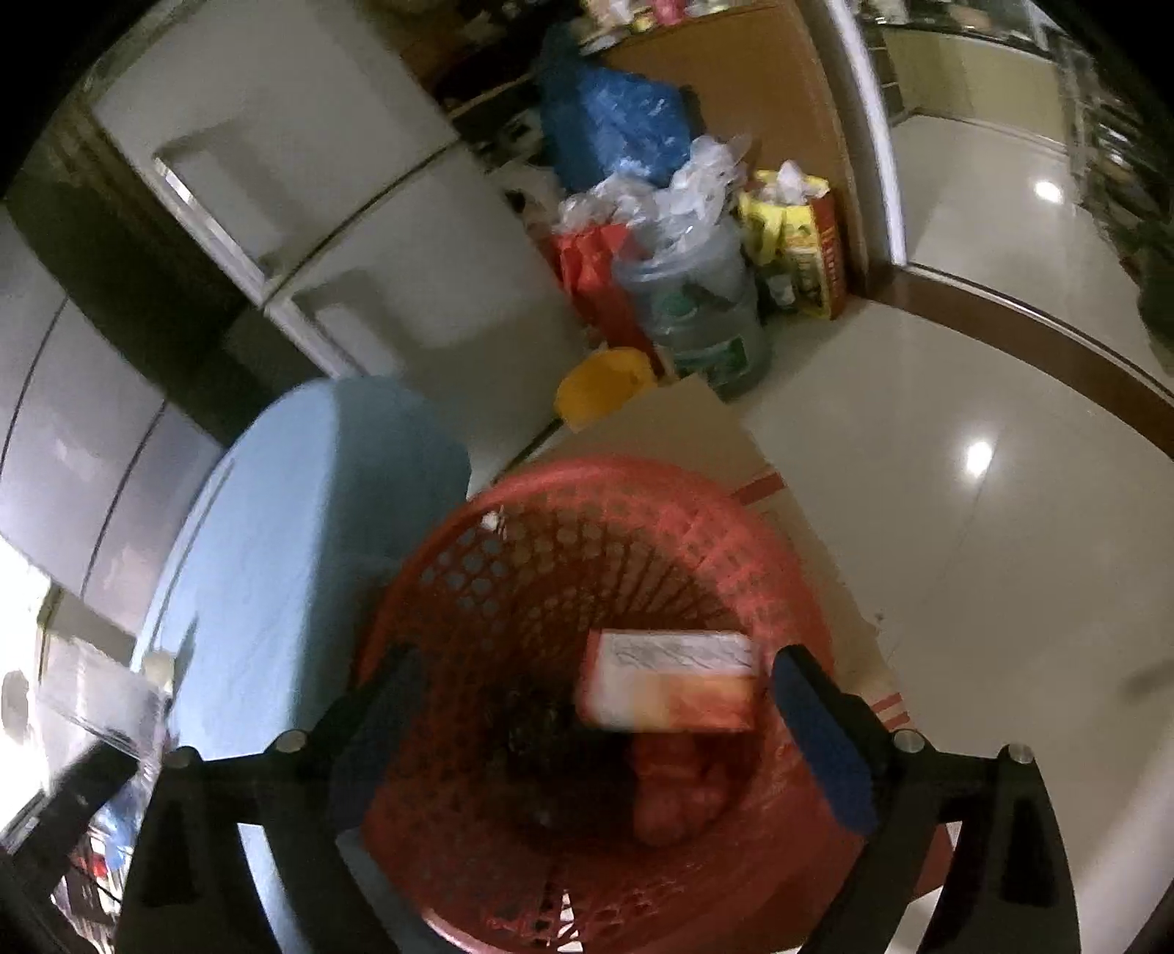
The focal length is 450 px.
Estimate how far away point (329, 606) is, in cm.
19.9
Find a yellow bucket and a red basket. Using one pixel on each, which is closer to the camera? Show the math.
Yellow bucket: pixel (605, 381), depth ≈ 85.5 cm
Red basket: pixel (513, 514), depth ≈ 24.6 cm
Depths: 24.6 < 85.5
Closer: red basket
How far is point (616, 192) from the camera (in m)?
0.831
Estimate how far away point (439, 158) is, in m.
0.632
